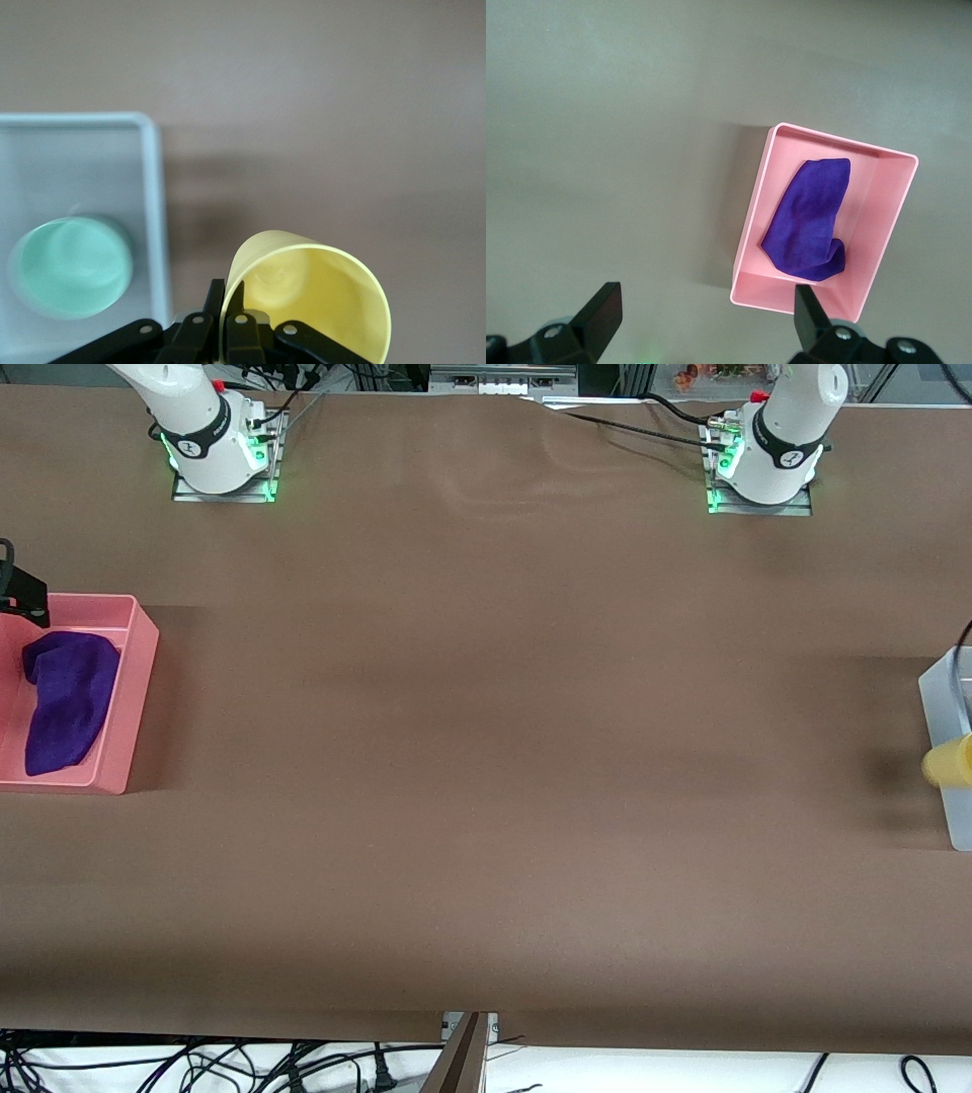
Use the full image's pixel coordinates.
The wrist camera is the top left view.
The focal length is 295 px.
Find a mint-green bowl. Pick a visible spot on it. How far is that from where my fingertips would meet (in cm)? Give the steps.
Where the fingertips would meet: at (226, 296), depth: about 16.4 cm
Mint-green bowl: at (72, 266), depth: about 37.8 cm
Ahead = object depth - fingertip depth = 37.8 - 16.4 = 21.4 cm
Right of the fingertips: about -21.4 cm
Down from the fingertips: about 4.3 cm
Total distance = sqrt(ahead^2 + right^2 + down^2) = sqrt(21.4^2 + (-21.4)^2 + 4.3^2) = 30.6 cm
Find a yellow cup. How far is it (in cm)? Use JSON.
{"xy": [319, 288], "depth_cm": 19.0}
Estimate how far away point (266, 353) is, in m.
0.107
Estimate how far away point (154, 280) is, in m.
0.396
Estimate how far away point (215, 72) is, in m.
0.352
